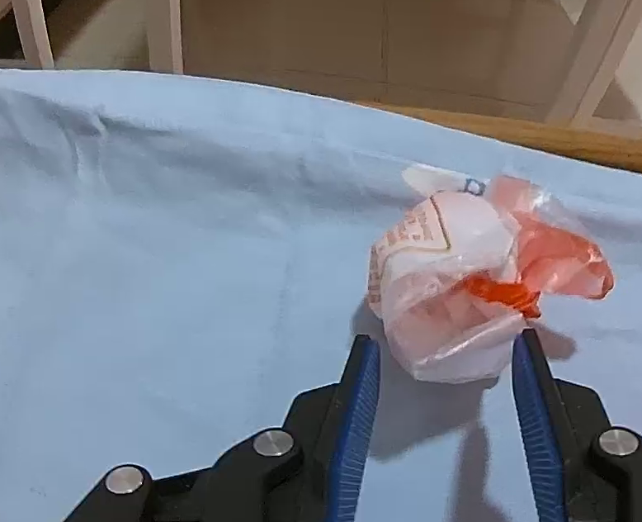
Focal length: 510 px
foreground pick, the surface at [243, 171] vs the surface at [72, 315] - the surface at [72, 315]
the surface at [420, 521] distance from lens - 13 centimetres
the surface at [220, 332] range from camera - 15 centimetres
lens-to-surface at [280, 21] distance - 115 centimetres
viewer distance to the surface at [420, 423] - 14 centimetres
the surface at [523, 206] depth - 14 centimetres
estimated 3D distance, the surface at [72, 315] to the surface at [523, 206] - 14 centimetres
